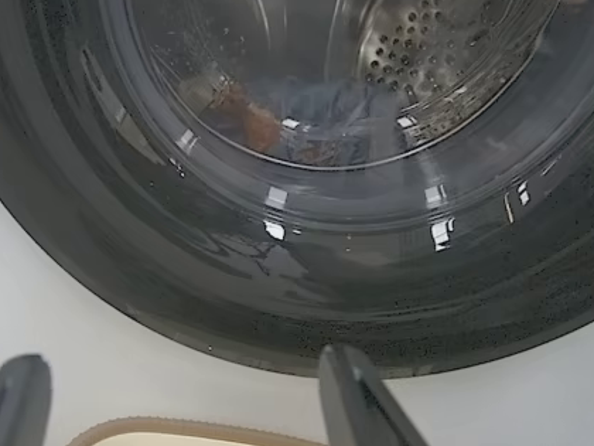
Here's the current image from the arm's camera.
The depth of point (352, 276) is 40 cm.
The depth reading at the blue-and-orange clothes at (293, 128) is 42 cm.
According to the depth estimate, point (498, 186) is 40 cm from the camera.
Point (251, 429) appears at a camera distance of 48 cm.
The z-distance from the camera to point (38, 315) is 45 cm.
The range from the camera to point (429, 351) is 41 cm.
